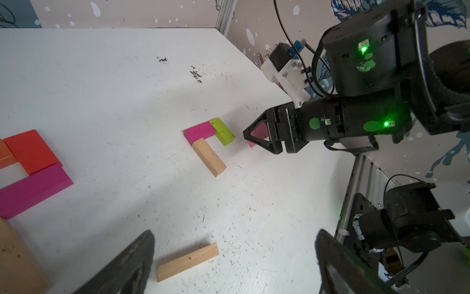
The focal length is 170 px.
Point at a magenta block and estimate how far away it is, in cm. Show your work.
Position in the image: (203, 131)
Edge pixels: (186, 138), (213, 126)
Size in pixels = √((213 - 186)² + (138 - 126)²) = 30 px
Actual size ≈ 6.3 cm
Distance from the camera = focal length · actual size / size in pixels = 170 · 6.3 / 30 = 35.7 cm
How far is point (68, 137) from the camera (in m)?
0.251
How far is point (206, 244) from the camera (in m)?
0.243
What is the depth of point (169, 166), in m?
0.286
